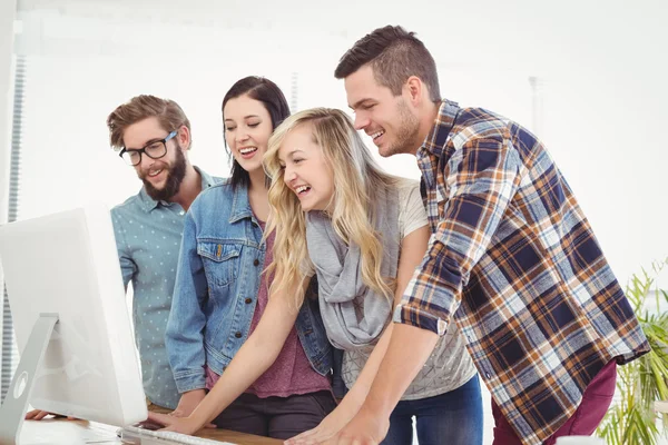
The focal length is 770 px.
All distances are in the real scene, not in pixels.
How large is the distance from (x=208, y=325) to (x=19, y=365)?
25.7 inches

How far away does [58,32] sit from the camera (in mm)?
4285

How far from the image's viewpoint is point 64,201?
4.26m

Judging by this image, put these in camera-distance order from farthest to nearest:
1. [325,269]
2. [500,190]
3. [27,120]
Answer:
[27,120] → [325,269] → [500,190]

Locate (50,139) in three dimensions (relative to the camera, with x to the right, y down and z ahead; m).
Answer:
(-1.58, -0.46, 4.27)

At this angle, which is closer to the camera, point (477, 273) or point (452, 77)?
point (477, 273)

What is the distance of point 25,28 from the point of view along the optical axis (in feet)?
13.9

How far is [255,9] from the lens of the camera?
4434 mm

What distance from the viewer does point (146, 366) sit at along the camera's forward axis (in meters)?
2.33

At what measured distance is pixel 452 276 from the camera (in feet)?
4.23

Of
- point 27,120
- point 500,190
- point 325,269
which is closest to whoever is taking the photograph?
point 500,190

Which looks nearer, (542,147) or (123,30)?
(542,147)

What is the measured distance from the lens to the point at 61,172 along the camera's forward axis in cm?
427

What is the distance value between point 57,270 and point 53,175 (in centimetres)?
313

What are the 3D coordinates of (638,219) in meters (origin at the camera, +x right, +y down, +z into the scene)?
(1.92, -0.02, 4.82)

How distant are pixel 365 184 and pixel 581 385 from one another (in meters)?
0.69

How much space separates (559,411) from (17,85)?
373cm

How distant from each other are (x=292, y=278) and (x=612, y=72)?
3701 mm

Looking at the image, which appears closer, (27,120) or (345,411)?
(345,411)

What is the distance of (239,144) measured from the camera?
2.04 m

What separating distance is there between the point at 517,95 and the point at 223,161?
1974 mm

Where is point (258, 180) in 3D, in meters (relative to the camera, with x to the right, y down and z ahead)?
(-0.20, -0.11, 2.08)

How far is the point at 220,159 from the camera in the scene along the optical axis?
4531 mm
